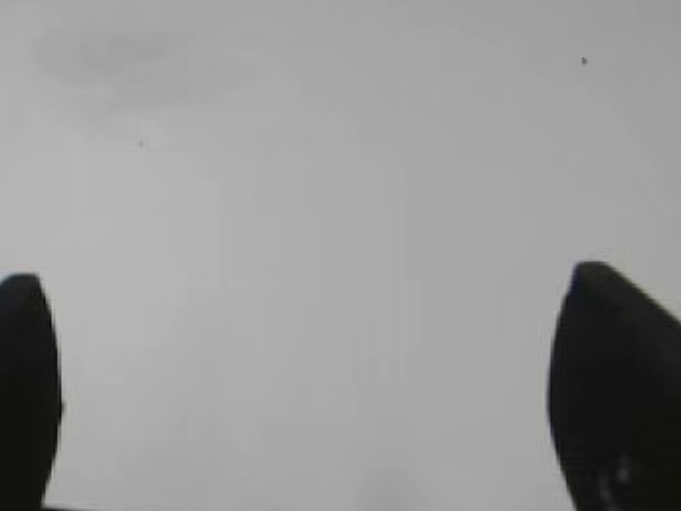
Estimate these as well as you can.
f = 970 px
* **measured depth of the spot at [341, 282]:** 11.7in
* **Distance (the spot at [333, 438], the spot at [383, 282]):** 1.9in
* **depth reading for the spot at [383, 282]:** 11.7in
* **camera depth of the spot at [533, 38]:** 12.4in
